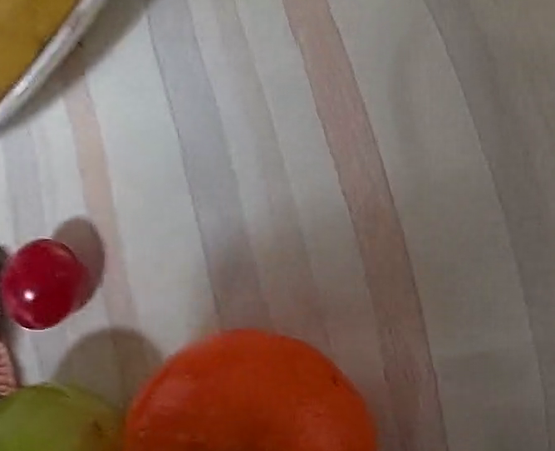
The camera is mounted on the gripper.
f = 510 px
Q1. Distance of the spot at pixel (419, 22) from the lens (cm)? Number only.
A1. 13.9

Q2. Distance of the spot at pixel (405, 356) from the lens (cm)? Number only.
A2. 13.0

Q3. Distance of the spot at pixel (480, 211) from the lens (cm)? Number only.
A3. 12.8

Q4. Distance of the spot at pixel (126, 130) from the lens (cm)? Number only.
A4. 16.7

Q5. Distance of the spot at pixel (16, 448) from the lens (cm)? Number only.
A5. 11.8

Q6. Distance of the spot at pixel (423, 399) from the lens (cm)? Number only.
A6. 12.7

